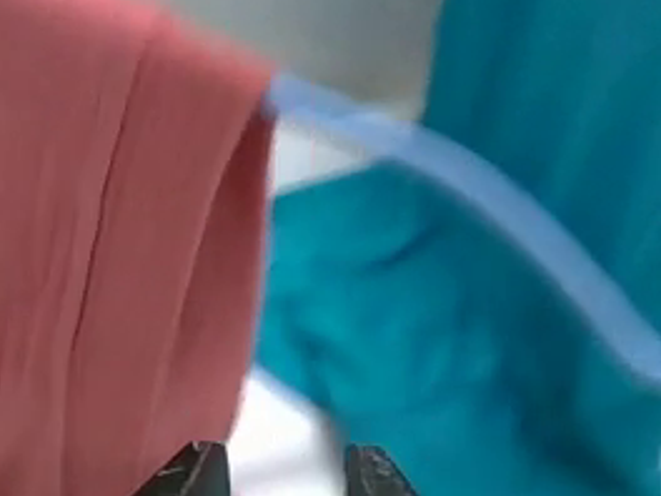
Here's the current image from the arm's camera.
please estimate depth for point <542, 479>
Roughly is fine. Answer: ~64 cm
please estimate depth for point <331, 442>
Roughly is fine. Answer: ~65 cm
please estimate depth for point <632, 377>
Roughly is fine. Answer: ~56 cm
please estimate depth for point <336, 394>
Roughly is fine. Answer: ~65 cm
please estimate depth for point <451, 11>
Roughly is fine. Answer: ~76 cm
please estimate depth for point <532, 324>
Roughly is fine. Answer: ~70 cm
